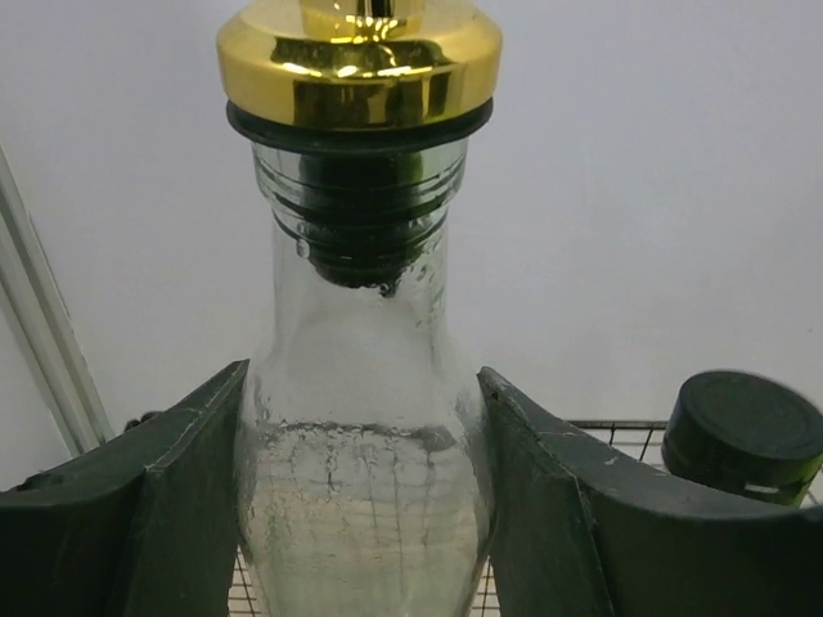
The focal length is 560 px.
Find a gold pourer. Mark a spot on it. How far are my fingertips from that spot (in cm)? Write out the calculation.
Where the fingertips would meet: at (361, 381), depth ~ 14.9 cm
Gold pourer: at (334, 64), depth ~ 6.3 cm
Ahead = object depth - fingertip depth = 6.3 - 14.9 = -8.6 cm
Right of the fingertips ~ -0.3 cm
Down from the fingertips ~ -4.7 cm
Total distance = sqrt(ahead**2 + right**2 + down**2) = sqrt((-8.6)**2 + (-0.3)**2 + (-4.7)**2) = 9.8 cm
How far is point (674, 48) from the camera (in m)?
0.270
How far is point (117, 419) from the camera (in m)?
0.524
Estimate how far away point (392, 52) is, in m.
0.063
